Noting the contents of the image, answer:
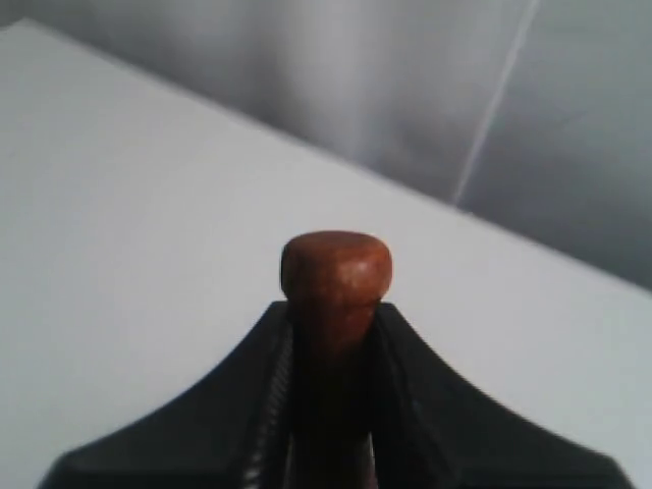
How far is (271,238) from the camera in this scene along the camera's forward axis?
1.674ft

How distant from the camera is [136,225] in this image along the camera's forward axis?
530mm

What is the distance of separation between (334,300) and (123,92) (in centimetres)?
71.3

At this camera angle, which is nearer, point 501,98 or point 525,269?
point 525,269

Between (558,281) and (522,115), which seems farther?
(522,115)

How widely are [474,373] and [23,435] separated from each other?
34.5cm

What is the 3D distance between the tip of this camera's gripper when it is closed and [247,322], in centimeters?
33.2

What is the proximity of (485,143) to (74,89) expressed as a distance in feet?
1.892

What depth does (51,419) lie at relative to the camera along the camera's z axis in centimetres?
38.3

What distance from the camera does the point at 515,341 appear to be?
42.1cm

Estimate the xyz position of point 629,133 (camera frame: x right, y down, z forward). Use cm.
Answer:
(30.3, -9.1, 50.5)

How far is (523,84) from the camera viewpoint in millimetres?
530

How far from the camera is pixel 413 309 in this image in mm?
447

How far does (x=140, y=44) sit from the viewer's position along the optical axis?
2.696 feet

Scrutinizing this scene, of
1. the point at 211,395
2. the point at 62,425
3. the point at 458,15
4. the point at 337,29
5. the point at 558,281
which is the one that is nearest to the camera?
the point at 211,395

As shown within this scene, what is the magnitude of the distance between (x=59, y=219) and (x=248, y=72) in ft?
1.104

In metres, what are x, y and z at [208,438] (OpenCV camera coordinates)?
(-0.014, 0.026, 0.061)

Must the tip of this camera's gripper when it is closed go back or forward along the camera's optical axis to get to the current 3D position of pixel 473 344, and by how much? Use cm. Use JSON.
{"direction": "forward", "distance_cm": 30.0}

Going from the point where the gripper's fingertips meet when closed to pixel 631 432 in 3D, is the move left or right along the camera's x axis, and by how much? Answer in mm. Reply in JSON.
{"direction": "right", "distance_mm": 220}

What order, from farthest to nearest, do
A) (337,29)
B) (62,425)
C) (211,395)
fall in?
(337,29), (62,425), (211,395)

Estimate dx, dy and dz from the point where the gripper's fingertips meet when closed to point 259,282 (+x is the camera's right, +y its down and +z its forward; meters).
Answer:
(-0.063, 0.021, 0.352)

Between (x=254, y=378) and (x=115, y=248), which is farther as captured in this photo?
(x=115, y=248)

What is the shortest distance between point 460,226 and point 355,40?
26.1 centimetres

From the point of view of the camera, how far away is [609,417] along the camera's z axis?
0.376 meters

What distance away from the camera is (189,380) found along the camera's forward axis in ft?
1.322

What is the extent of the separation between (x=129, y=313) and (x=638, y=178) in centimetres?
52.2

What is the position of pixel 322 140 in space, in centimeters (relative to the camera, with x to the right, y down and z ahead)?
(-0.4, -12.6, 74.2)
